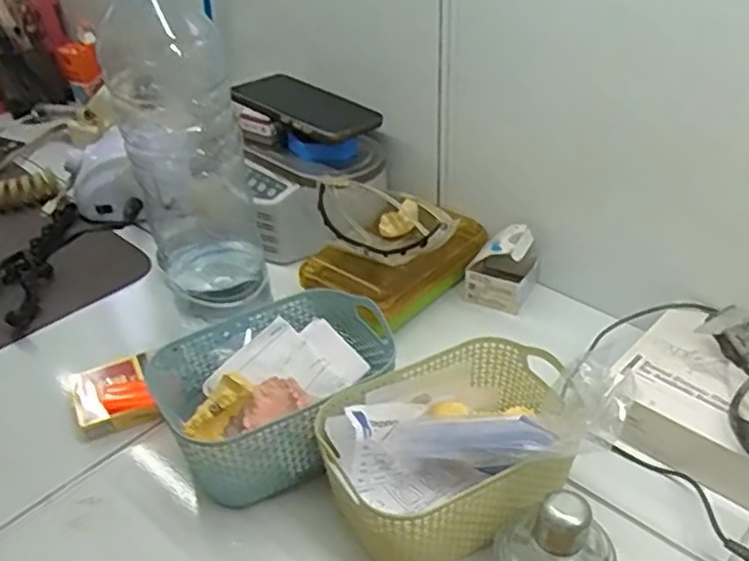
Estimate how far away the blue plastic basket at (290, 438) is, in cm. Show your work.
Edges: (176, 441), (392, 336)
Actual span ~ 18.2 cm
Span in pixels = sqrt((392 - 176)**2 + (441 - 336)**2) = 240 px
Focal length ~ 700 px
Depth = focal length * actual span / span in pixels = 700 * 18.2 / 240 = 53.1 cm
